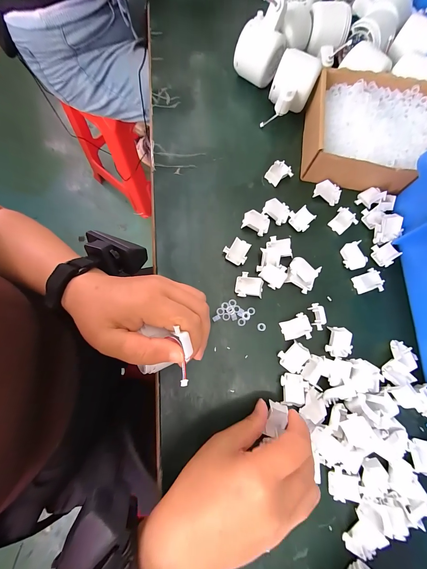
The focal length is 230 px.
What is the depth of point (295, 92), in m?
0.288
